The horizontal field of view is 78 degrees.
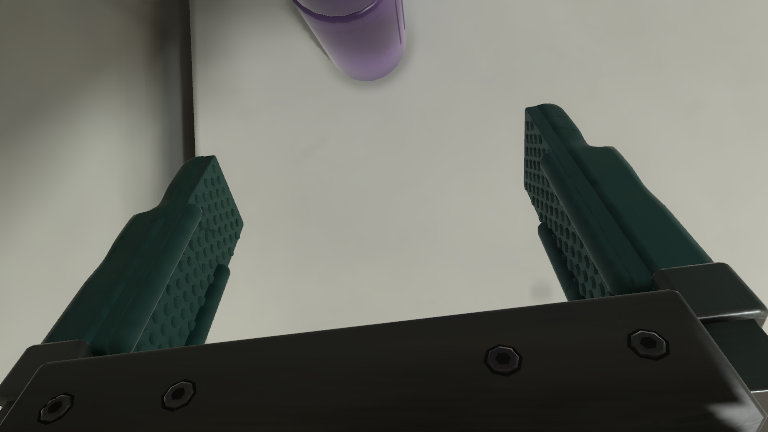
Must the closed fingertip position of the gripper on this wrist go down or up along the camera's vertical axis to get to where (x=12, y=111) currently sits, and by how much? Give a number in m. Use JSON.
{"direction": "up", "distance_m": 0.025}

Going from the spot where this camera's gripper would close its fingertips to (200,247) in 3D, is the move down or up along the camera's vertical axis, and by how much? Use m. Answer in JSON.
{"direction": "down", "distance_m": 0.023}

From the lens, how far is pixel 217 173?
14.8cm

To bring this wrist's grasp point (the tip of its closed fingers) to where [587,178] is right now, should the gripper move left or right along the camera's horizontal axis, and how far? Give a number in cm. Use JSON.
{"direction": "right", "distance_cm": 4.9}

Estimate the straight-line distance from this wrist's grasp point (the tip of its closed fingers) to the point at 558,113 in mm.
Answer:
57

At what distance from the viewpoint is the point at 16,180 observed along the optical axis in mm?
184

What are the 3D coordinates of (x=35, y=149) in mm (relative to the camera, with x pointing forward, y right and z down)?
(193, -142, -27)

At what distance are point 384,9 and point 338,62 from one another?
6.1 cm

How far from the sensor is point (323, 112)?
272 millimetres

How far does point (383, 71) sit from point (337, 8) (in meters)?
0.091

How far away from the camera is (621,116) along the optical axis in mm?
259

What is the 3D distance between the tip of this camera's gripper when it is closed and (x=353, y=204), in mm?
121

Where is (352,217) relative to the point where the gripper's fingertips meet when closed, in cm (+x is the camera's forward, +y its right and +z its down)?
(12.0, -1.5, 1.6)

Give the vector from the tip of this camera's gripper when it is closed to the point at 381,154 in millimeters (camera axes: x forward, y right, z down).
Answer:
(117, 2, -20)

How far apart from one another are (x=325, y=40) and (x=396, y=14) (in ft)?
0.106

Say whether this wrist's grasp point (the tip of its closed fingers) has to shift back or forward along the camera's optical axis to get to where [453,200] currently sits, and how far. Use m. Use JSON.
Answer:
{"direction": "forward", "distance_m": 0.115}

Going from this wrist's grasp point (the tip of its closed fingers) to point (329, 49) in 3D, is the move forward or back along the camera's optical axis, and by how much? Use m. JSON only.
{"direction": "forward", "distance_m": 0.067}

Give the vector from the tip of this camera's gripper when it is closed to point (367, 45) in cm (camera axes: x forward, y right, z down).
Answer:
(5.4, -0.4, -5.9)

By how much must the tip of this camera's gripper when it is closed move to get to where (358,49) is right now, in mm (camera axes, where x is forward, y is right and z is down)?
(56, -8, -58)

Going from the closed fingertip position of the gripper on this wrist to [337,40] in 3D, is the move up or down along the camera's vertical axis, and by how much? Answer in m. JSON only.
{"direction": "up", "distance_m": 0.058}
